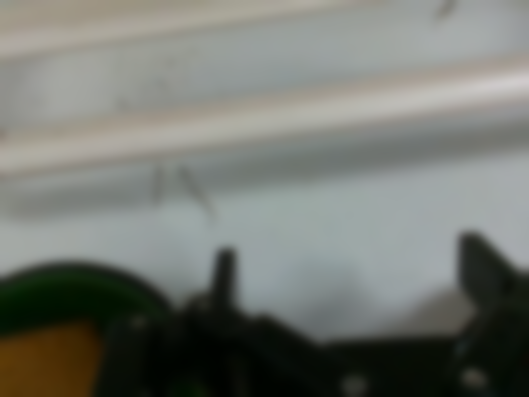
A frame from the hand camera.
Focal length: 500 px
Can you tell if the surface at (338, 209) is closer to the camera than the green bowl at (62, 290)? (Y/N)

N

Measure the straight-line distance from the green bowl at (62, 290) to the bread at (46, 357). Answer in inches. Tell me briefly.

1.3 inches or so.

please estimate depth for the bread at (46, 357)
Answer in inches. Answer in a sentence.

It's roughly 8.8 inches from the lens.

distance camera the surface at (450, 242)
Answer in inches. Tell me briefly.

Roughly 10.0 inches from the viewpoint.

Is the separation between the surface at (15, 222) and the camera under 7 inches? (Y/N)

N

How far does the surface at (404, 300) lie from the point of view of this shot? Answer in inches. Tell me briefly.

Close to 9.8 inches.

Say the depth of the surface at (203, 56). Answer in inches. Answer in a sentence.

That's 11.9 inches.

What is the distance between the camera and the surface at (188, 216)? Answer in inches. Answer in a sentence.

It's roughly 10.6 inches from the lens.

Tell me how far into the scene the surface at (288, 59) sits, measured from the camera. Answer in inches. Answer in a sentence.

It's roughly 11.7 inches from the lens.

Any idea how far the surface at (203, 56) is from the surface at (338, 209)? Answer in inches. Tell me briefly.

approx 4.9 inches

